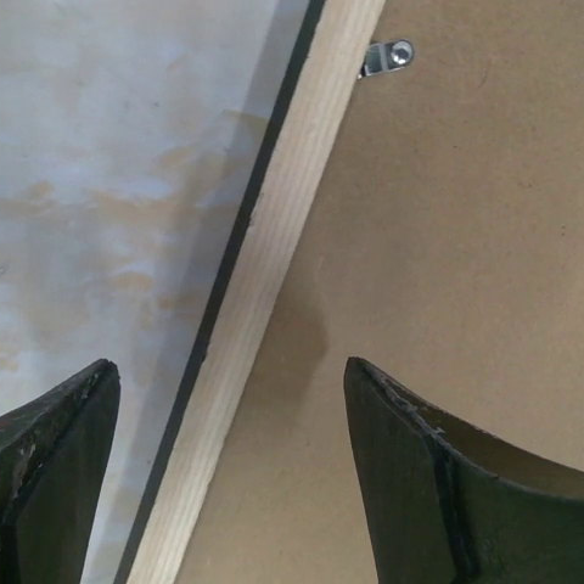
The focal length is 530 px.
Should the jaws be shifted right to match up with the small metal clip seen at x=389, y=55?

Yes

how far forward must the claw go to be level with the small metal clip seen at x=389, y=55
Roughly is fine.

About 0.06 m

